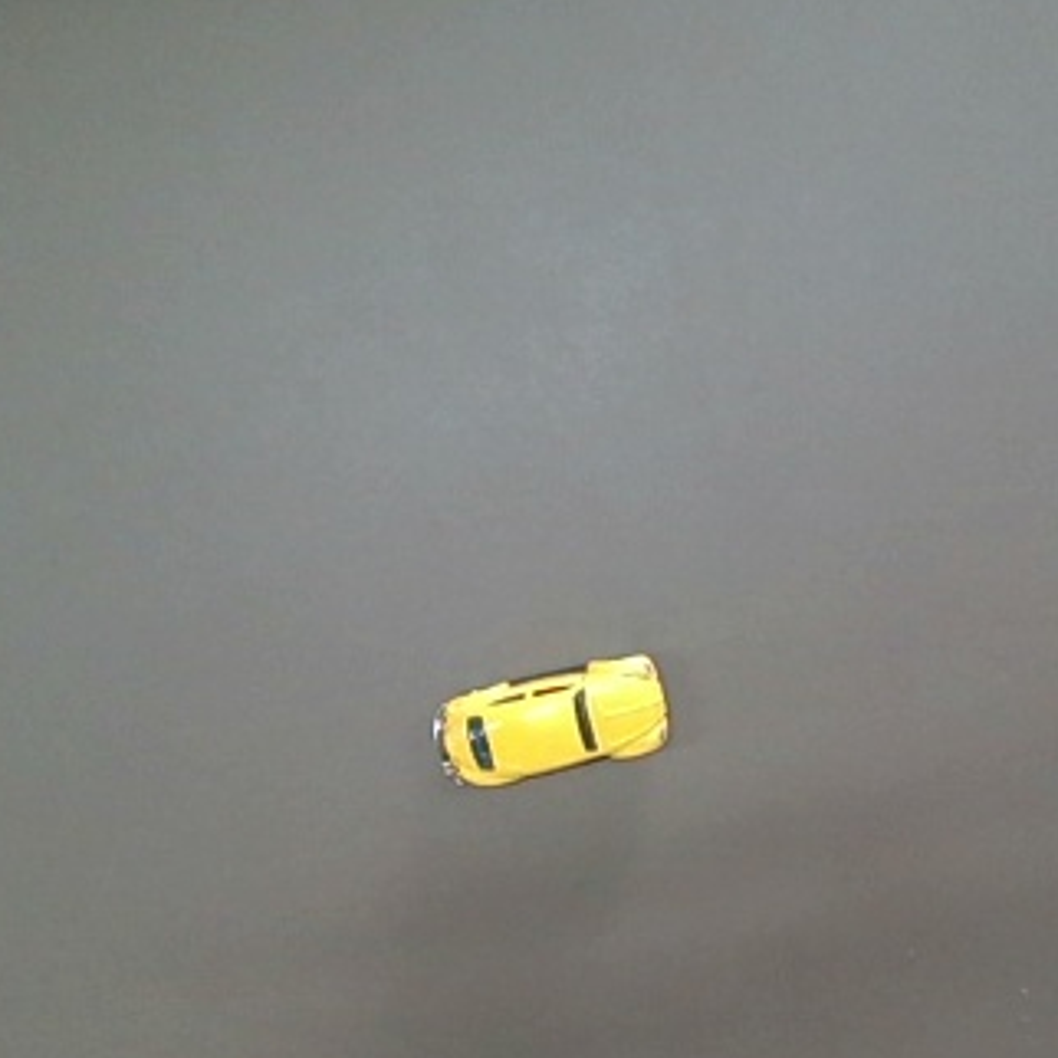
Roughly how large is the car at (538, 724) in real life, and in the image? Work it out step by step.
Actual size ≈ 10.8 cm
Endpoints: (439, 745), (664, 699)
Size in the image = √((664 − 439)² + (745 − 699)²) = 230 px
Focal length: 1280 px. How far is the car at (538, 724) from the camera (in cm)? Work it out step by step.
Distance from the camera = focal length × actual size ÷ size in the image = 1280 × 10.8 ÷ 230 = 60.1 cm
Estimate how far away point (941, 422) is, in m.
0.600
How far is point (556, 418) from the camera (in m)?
0.597
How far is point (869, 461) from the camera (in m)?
0.603
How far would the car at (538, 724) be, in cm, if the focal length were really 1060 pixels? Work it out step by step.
Distance from the camera = focal length × actual size ÷ size in the image = 1060 × 10.8 ÷ 230 = 49.8 cm
